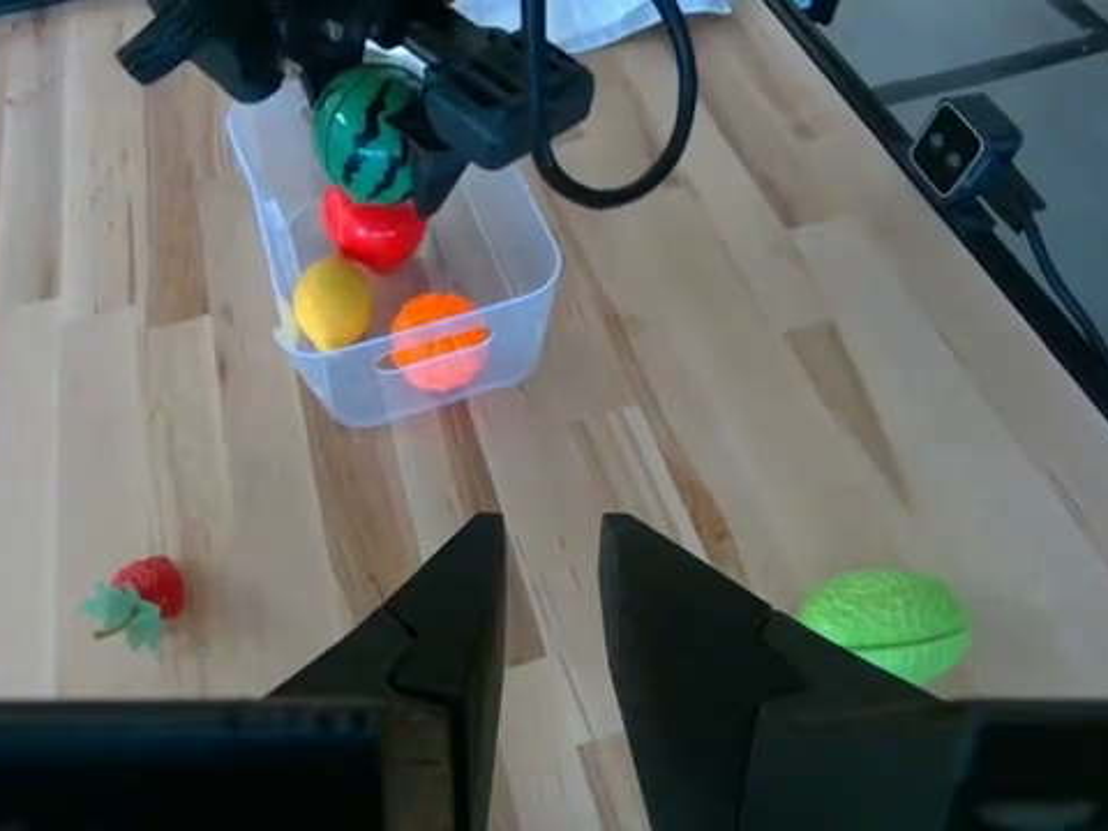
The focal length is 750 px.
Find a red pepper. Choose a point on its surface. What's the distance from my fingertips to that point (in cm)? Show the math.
Where the fingertips would meet: at (567, 554), depth: about 11.0 cm
Red pepper: at (372, 227), depth: about 40.6 cm
Ahead = object depth - fingertip depth = 40.6 - 11.0 = 29.6 cm
Right of the fingertips: about -7.8 cm
Down from the fingertips: about -12.6 cm
Distance = sqrt(ahead^2 + right^2 + down^2) = sqrt(29.6^2 + (-7.8)^2 + (-12.6)^2) = 33.1 cm
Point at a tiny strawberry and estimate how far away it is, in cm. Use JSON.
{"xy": [139, 596], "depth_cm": 33.3}
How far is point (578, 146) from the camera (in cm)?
50.5
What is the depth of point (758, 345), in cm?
41.9
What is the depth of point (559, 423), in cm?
40.0
